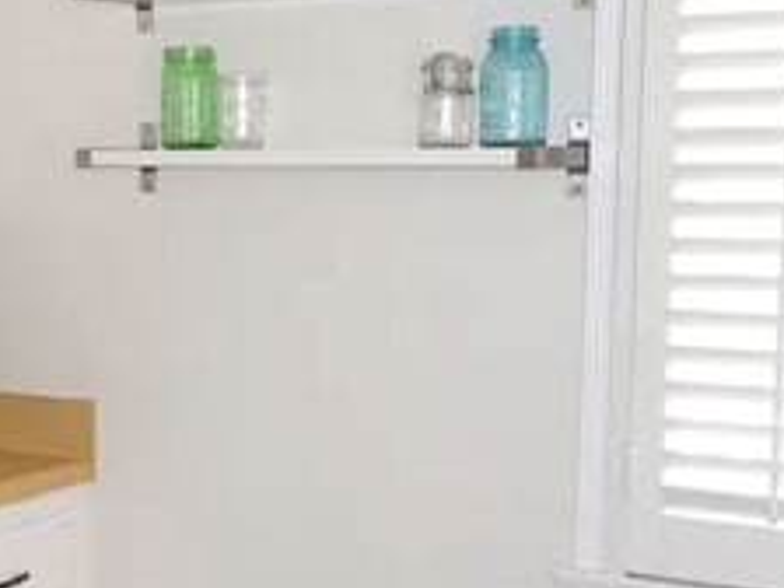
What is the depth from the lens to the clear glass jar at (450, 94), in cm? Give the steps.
Edges: (446, 51), (446, 148)
Real size parallel to the image plane ≈ 15.5 cm
Size in the image = 148 - 51 = 97 px
Focal length ≈ 1560 px
Distance from the camera = focal length × real size / size in the image = 1560 × 15.5 / 97 = 249.3 cm
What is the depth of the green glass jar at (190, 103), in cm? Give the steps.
Edges: (190, 45), (190, 149)
Real size parallel to the image plane ≈ 18.1 cm
Size in the image = 149 - 45 = 104 px
Distance from the camera = focal length × real size / size in the image = 1560 × 18.1 / 104 = 271.5 cm
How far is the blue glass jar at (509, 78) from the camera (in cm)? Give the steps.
Edges: (514, 23), (514, 147)
Real size parallel to the image plane ≈ 19.2 cm
Size in the image = 147 - 23 = 124 px
Distance from the camera = focal length × real size / size in the image = 1560 × 19.2 / 124 = 241.5 cm
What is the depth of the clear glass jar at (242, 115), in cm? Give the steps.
Edges: (244, 71), (243, 149)
Real size parallel to the image plane ≈ 13.7 cm
Size in the image = √((244 - 243)² + (149 - 71)²) = 78 px
Distance from the camera = focal length × real size / size in the image = 1560 × 13.7 / 78 = 274.0 cm
